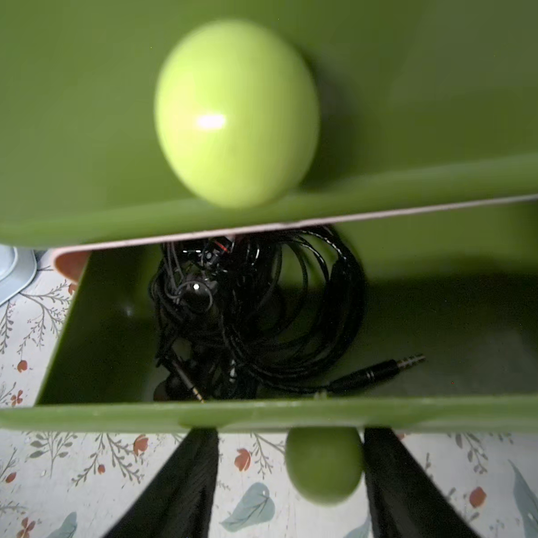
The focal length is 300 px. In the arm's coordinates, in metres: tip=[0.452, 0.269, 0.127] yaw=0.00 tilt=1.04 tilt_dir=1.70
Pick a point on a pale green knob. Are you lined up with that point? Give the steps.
Pale green knob: at (236, 101)
Going straight down, the gripper lands at: (296, 435)
Offset right in the image ≈ 0.010 m (as if seen from straight overhead; perspective puts the point's pixel left of the landing spot)
Offset up in the image ≈ 0.030 m
Image right, in the arm's axes = (cos(yaw), sin(yaw)) = (cos(0.00), sin(0.00)) = (1.000, 0.000)
Image up, in the arm's axes = (-sin(yaw), cos(yaw)) = (0.000, 1.000)
Move = offset right · image right + offset up · image up = 0.010 · (1.000, 0.000) + 0.030 · (0.000, 1.000) = (0.010, 0.030) m
Target = tip + move = (0.452, 0.269) + (0.010, 0.030) = (0.462, 0.299) m
Distance to move = √(0.010² + 0.030²) = 0.032 m
Lined up (within 0.02 m)? 0.032 ≥ 0.02, so no
